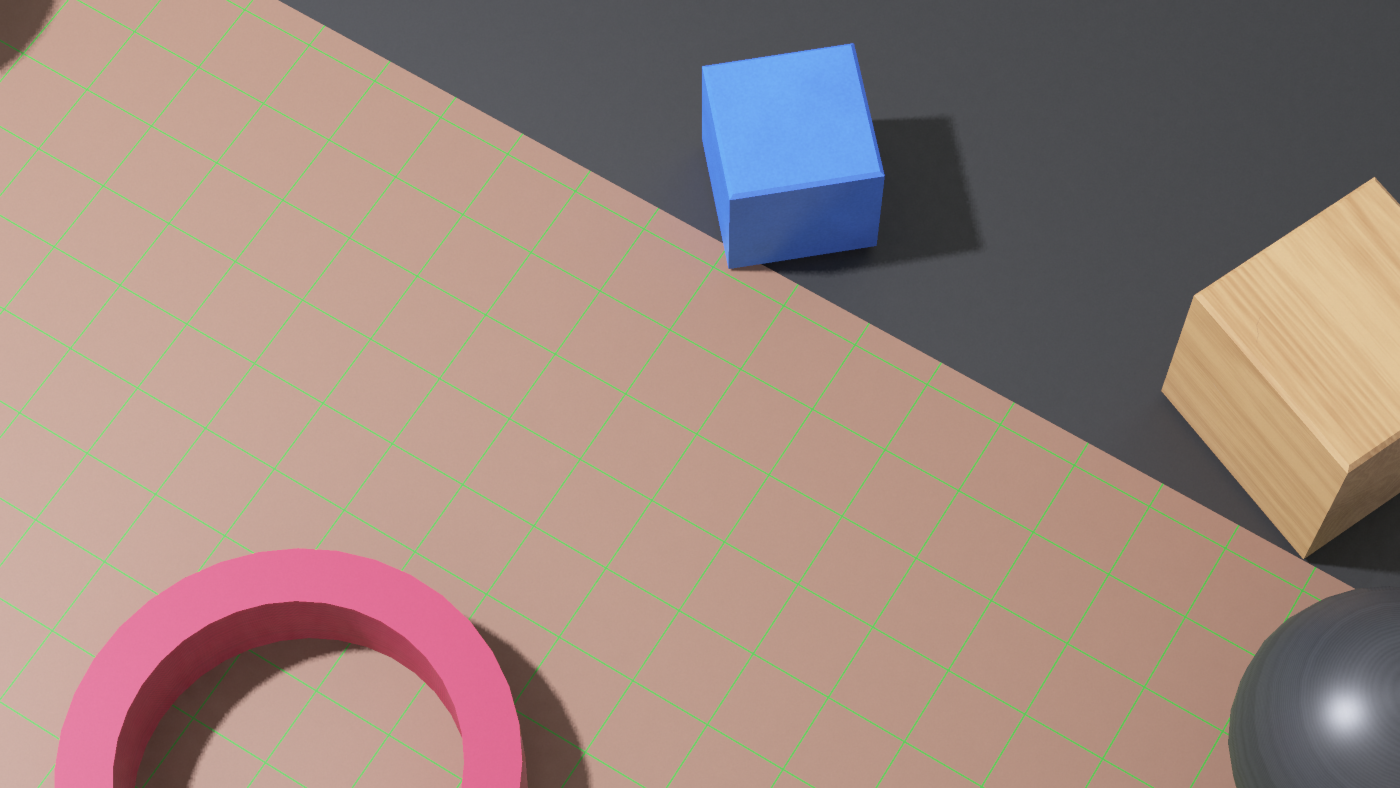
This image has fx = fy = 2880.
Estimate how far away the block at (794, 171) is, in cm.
70.9
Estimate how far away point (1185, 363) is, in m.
0.665
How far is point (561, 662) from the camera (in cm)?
65.9
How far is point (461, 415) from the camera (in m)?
0.685
